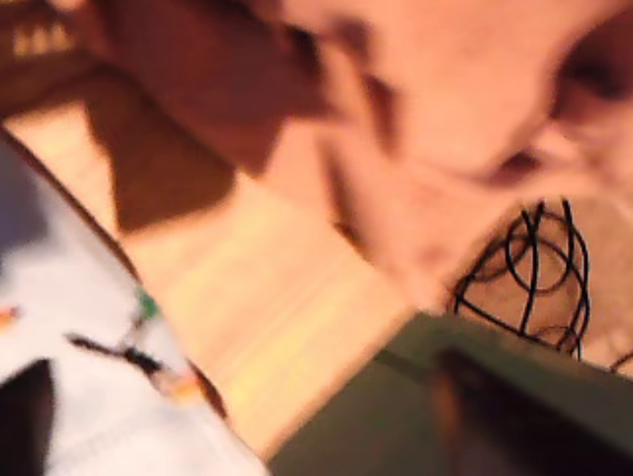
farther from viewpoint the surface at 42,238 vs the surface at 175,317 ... The surface at 175,317.
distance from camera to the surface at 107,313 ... 16.9 centimeters.
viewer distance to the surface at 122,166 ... 18.6 centimeters.
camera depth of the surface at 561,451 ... 10.2 centimeters.
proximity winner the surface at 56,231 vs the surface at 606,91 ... The surface at 56,231.
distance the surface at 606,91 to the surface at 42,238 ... 13.0 centimeters.
